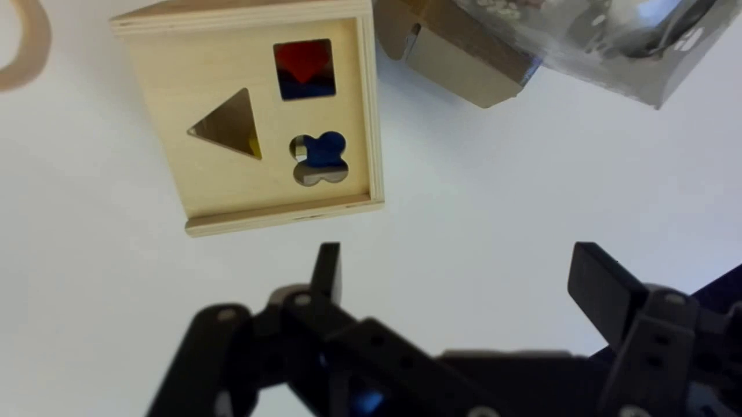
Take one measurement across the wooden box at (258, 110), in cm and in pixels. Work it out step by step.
Physical size ≈ 13.6 cm
Opposite edges: (152, 120), (376, 101)
Size in the image = √((376 − 152)² + (120 − 101)²) = 225 px
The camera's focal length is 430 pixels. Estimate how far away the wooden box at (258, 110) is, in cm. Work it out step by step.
Distance from the camera = focal length × physical size ÷ size in the image = 430 × 13.6 ÷ 225 = 26.0 cm
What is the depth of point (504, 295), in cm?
57.4
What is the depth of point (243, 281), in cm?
48.8
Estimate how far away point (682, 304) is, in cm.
11.3
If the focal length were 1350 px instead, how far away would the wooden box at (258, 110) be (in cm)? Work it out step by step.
Distance from the camera = focal length × physical size ÷ size in the image = 1350 × 13.6 ÷ 225 = 81.6 cm
